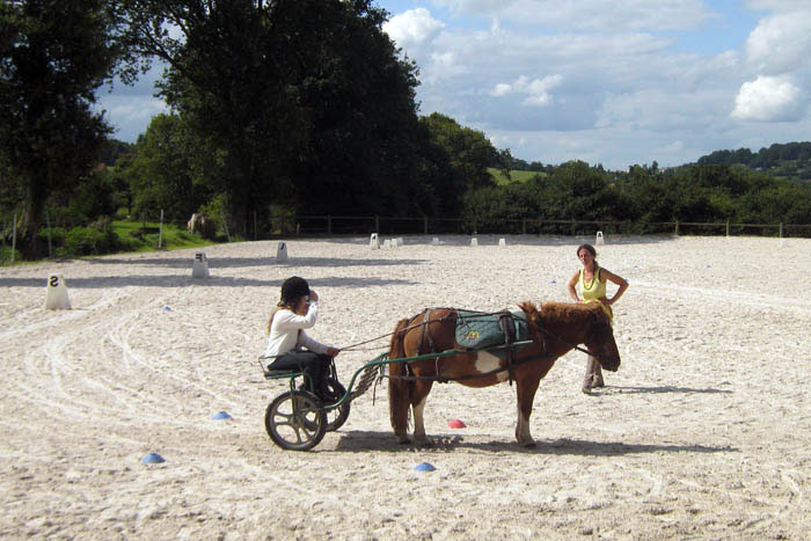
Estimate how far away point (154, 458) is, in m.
5.699
